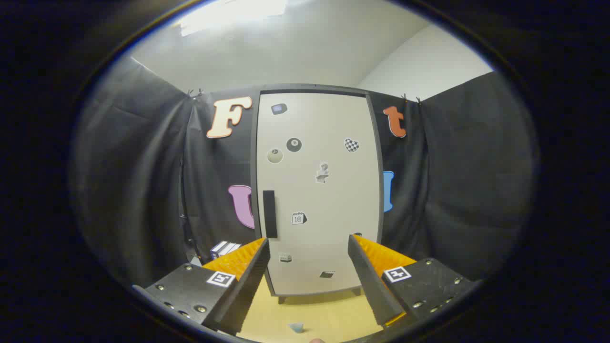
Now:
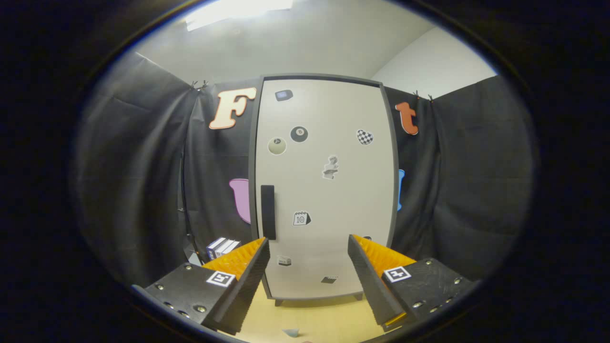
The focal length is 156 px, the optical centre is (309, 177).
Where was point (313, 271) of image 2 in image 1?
[311, 266]
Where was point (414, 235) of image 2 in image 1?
[407, 232]
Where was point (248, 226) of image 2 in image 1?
[249, 229]
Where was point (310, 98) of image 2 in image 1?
[302, 111]
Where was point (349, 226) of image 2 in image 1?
[342, 224]
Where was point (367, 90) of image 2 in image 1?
[353, 101]
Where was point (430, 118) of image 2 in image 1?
[418, 120]
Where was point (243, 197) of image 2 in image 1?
[242, 203]
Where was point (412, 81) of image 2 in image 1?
[401, 84]
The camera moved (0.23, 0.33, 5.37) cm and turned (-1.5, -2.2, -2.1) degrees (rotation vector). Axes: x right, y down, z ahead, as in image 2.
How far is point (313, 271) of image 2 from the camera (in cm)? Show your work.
Same point in image 1: (311, 266)
Lens distortion: too large to triangulate
Estimated depth ≈ 36.2 cm
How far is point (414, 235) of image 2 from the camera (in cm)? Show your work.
Same point in image 1: (407, 232)
Lens distortion: too large to triangulate
Estimated depth ≈ 77.5 cm
